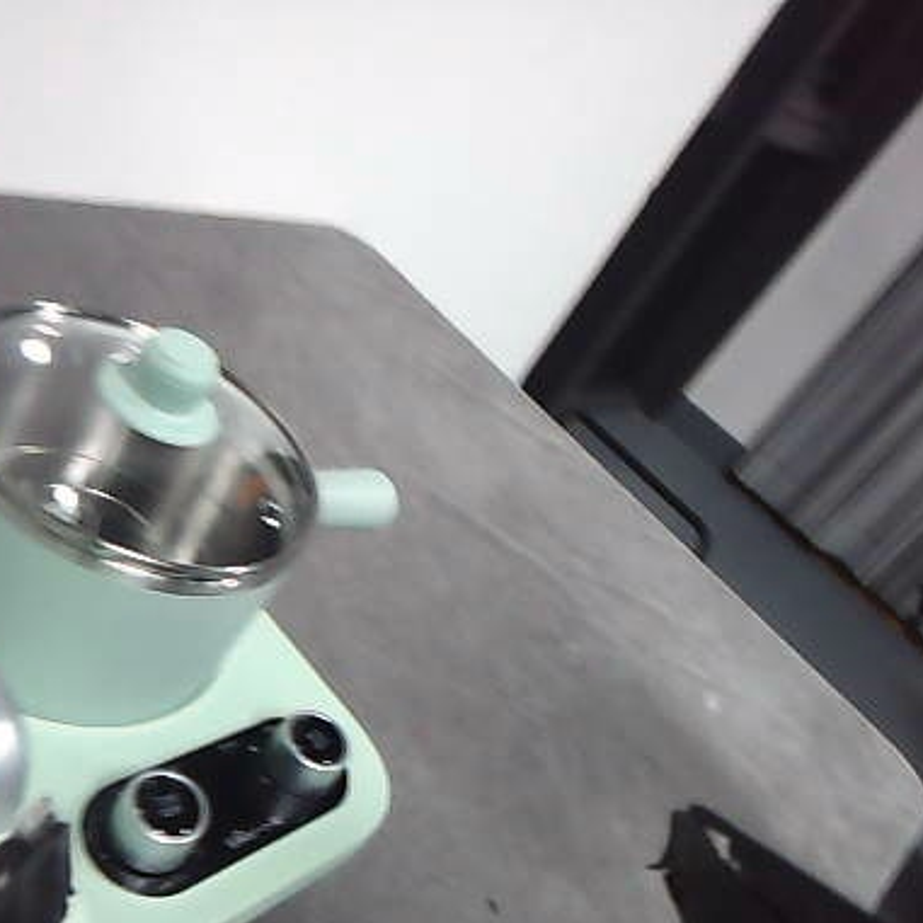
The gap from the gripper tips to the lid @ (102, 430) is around 0.348 meters.
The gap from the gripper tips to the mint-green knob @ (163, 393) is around 0.314 meters.
